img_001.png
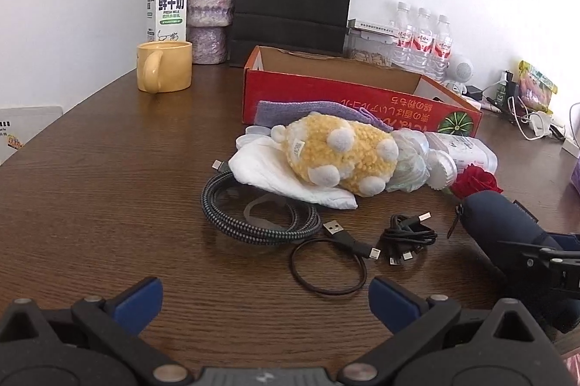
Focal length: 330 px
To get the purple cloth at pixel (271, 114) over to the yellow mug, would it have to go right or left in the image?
left

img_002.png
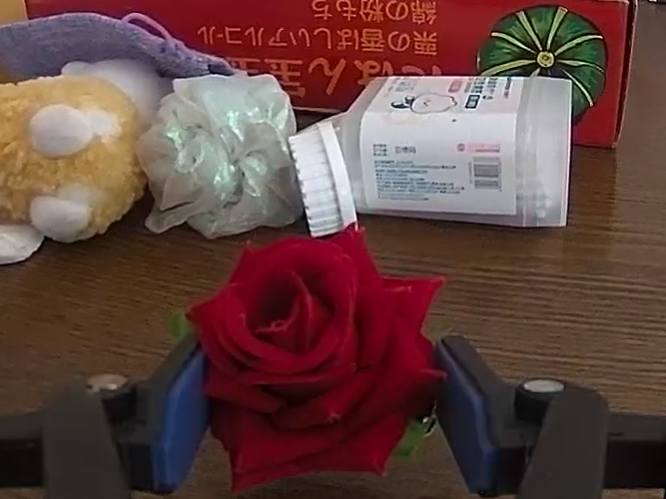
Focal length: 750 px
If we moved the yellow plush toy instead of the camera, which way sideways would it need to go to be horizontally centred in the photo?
right

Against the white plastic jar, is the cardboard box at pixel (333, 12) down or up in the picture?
up

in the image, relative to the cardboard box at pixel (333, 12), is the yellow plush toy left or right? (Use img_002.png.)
left

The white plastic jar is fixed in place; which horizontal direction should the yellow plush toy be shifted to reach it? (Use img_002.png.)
right

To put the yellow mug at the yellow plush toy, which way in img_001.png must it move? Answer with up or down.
down

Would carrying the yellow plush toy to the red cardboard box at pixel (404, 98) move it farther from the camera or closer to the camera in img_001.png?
farther

